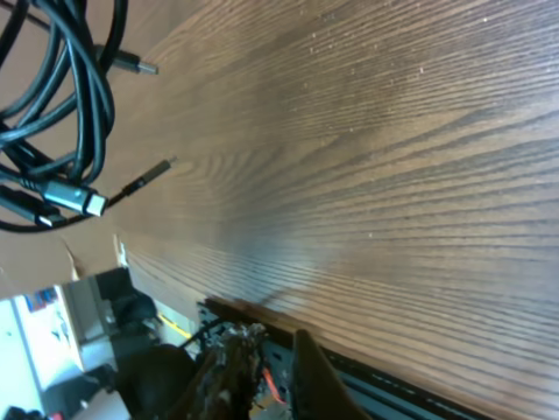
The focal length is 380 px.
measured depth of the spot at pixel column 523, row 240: 21.5 cm
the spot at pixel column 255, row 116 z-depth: 37.7 cm
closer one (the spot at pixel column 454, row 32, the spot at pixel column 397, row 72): The spot at pixel column 454, row 32
